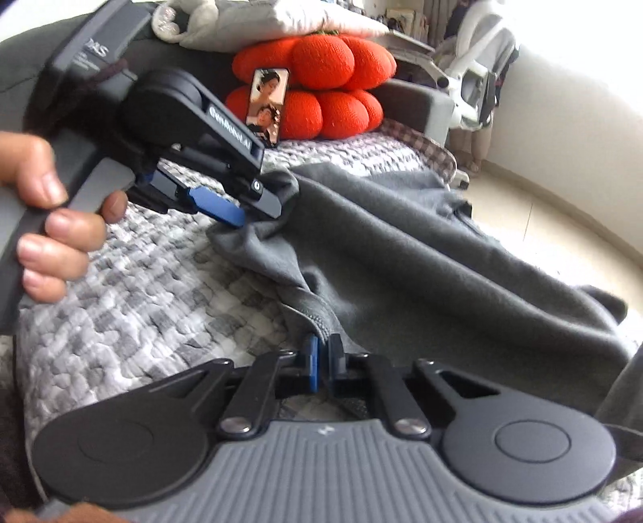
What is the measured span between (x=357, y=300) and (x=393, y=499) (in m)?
0.151

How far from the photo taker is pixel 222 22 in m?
0.444

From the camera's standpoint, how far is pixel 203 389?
0.068 meters

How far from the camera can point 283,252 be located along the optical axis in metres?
0.206

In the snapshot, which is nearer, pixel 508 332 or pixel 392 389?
pixel 392 389

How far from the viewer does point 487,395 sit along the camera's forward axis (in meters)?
0.064

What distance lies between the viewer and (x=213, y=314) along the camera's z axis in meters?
0.184

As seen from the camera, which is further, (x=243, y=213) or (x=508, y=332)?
(x=243, y=213)

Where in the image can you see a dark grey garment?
(422, 250)

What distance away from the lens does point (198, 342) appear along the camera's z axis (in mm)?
166

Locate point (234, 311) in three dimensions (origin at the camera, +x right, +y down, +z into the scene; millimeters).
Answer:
(-58, 29, 188)

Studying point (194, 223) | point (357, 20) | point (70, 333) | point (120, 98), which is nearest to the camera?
point (120, 98)

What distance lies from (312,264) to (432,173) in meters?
0.222

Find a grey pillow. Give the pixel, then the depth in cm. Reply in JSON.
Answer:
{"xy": [281, 22], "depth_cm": 38.3}

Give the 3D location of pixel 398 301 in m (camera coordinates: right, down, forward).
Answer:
(0.047, 0.022, 0.183)

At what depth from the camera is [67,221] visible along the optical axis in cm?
9.4

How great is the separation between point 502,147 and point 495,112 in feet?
0.788

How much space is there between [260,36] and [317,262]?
0.499m

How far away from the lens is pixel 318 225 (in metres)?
0.215

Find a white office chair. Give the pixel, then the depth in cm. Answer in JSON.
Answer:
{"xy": [478, 81], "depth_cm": 92.5}
